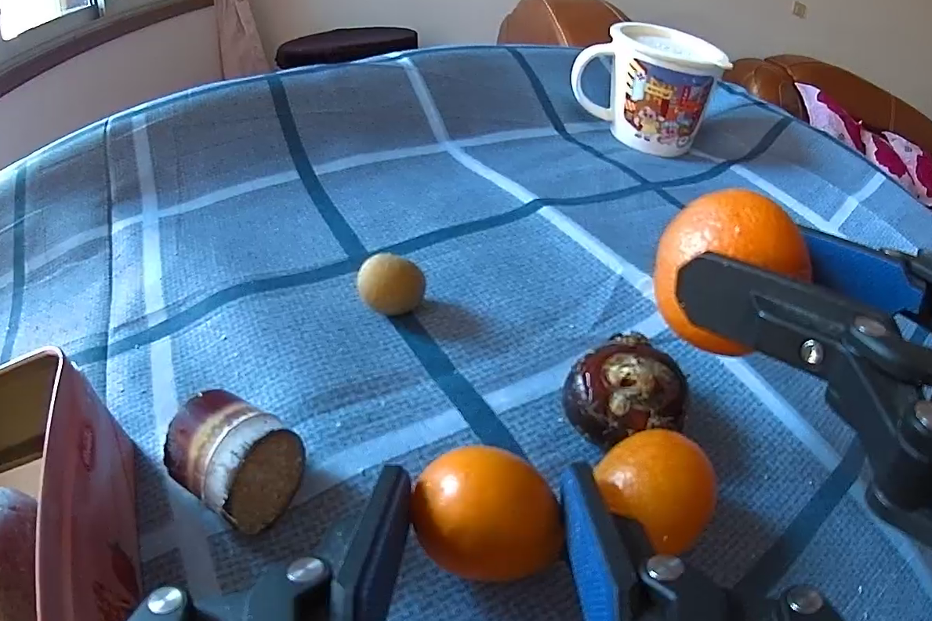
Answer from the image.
(1) 70 mm wide hole, the small tan round fruit pass or not
A) Yes
B) No
Solution: A) Yes
(2) What distance is there between the small tan round fruit at pixel (390,284) and the open red tin at pixel (89,511)?
A) 92 mm
B) 137 mm
Solution: B) 137 mm
(3) How far off is the blue checked tablecloth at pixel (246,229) from whoever took this picture?
A) 236 mm
B) 156 mm
Solution: A) 236 mm
(4) When you look at this photo, can you tell me which of the two, the small orange or the small tan round fruit, is positioned farther away from the camera that took it?
A) the small tan round fruit
B) the small orange
Solution: A) the small tan round fruit
(5) In the actual world, the blue checked tablecloth is how far from the lidded cartoon mug at pixel (654,86)?
A) 303 mm
B) 143 mm
C) 641 mm
Solution: A) 303 mm
(6) How far away from the viewer does the lidded cartoon mug sit?
A) 630 mm
B) 307 mm
C) 1292 mm
D) 150 mm
Solution: B) 307 mm
(7) For this image, determine the depth of the open red tin.
A) 95 mm
B) 133 mm
Solution: A) 95 mm
